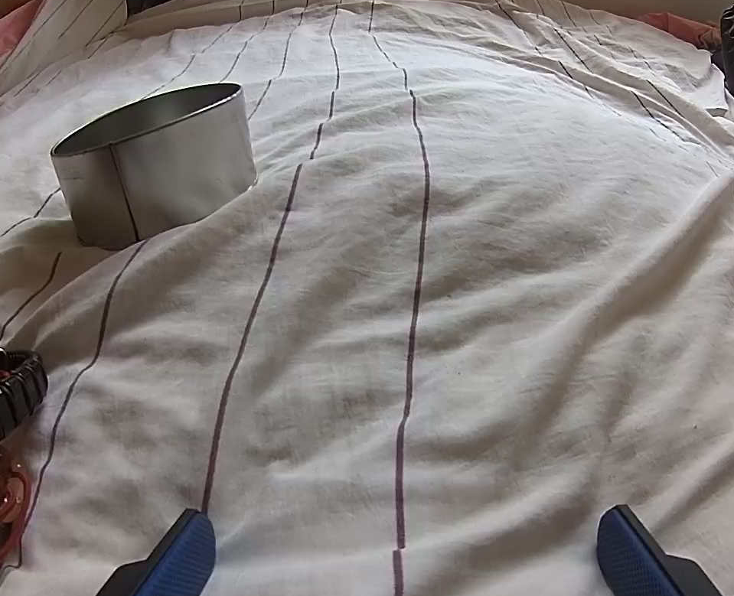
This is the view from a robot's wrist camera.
Can you tell if pixel (592, 38) is closer to the camera than pixel (546, 112)?
A) Yes B) No
-> B
Which is further off, pixel (378, 428) or pixel (629, 30)?
A) pixel (629, 30) B) pixel (378, 428)
-> A
From pixel (592, 38), how far is pixel (137, 87)?
A) 108 cm B) 42 cm C) 67 cm
-> C
